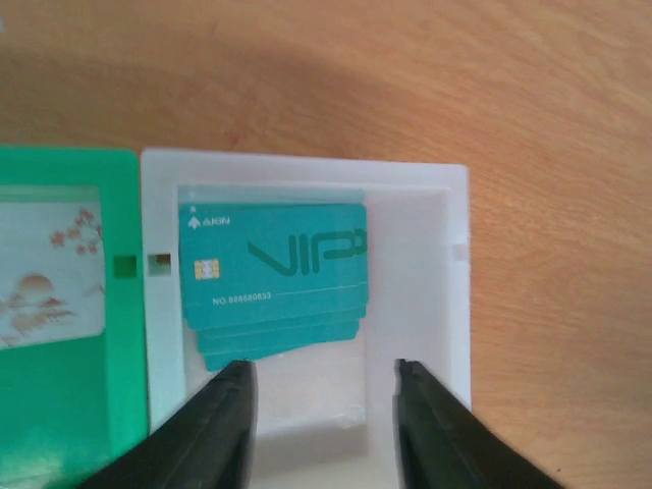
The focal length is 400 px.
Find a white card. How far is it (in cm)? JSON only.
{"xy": [51, 239], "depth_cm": 16.3}
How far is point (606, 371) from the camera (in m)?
0.299
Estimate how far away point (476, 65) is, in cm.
25.6
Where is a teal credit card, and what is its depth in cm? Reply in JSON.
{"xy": [257, 264], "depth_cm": 19.2}
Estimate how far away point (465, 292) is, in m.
0.160
